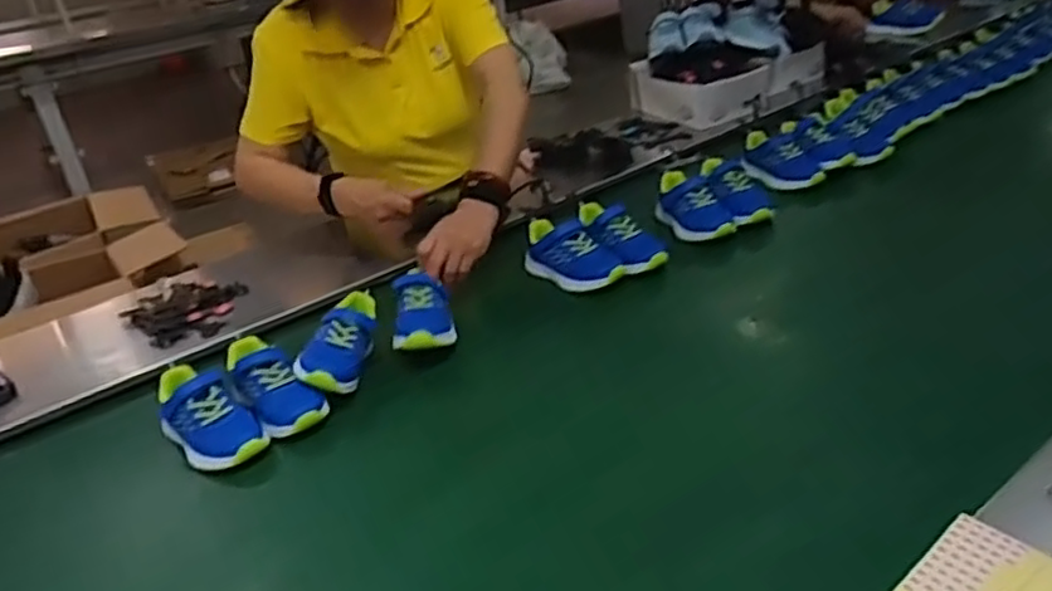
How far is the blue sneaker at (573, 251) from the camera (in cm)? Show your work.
Edges: (528, 230), (623, 275)
True span parallel to the image plane ≈ 14.5 cm
Span in the image = √((623 - 528)² + (275 - 230)²) = 105 px
Focal length ≈ 790 px
Depth = focal length · true span / span in the image = 790 · 14.5 / 105 = 109.1 cm
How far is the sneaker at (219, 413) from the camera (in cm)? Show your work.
Edges: (167, 369), (240, 464)
True span parallel to the image plane ≈ 13.1 cm
Span in the image = √((240 - 167)² + (464 - 369)²) = 120 px
Depth = focal length · true span / span in the image = 790 · 13.1 / 120 = 86.2 cm
